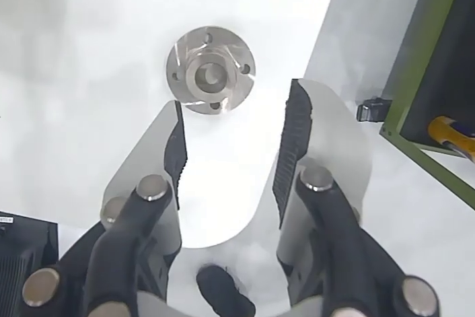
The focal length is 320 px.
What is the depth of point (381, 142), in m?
0.918
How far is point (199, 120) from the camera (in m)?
0.222
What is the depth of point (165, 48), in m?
0.205
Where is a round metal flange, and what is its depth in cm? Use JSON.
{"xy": [209, 65], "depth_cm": 19.6}
